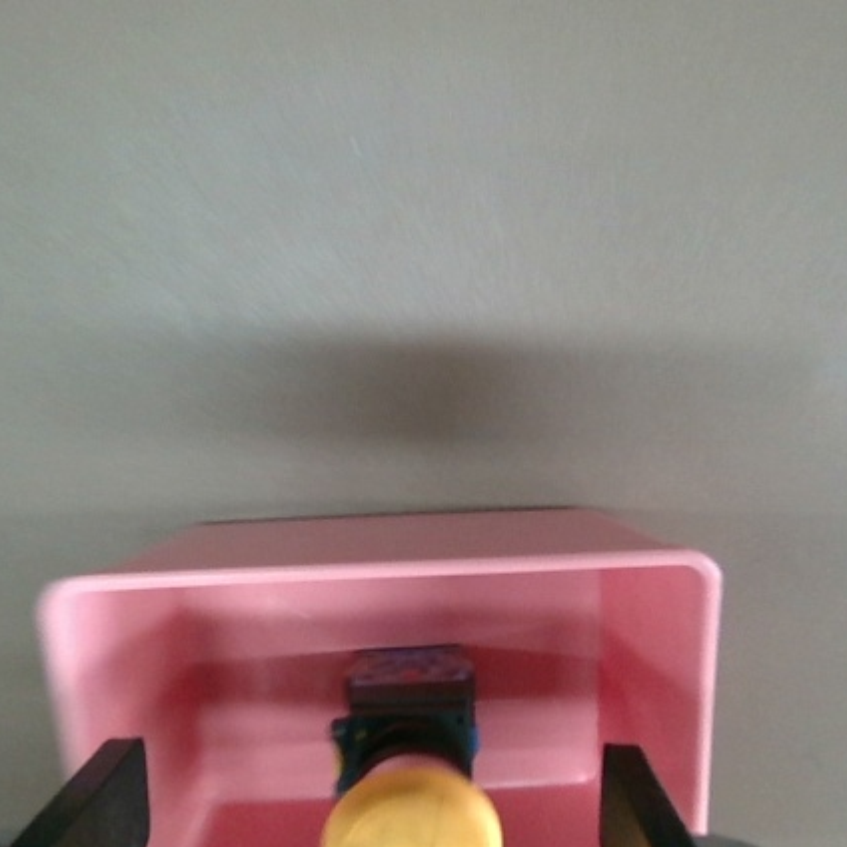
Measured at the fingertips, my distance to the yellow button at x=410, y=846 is 1.9 cm.
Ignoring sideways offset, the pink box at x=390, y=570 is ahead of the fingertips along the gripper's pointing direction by 1.4 cm.
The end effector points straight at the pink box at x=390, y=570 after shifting 0.2 cm right and 3.9 cm up.
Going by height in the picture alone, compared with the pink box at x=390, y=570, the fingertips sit lower.
